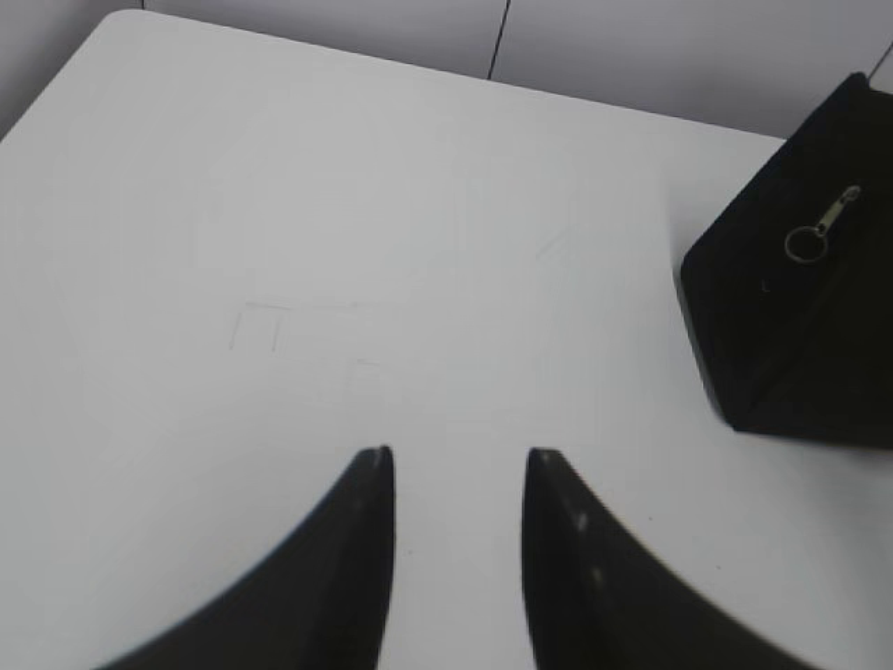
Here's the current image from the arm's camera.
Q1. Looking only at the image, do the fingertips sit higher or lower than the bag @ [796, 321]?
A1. lower

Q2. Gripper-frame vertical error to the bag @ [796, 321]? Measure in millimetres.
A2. 53 mm down

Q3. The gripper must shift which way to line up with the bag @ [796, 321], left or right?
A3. right

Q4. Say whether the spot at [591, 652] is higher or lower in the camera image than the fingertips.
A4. lower

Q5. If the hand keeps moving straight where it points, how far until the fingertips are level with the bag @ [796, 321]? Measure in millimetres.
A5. 227 mm

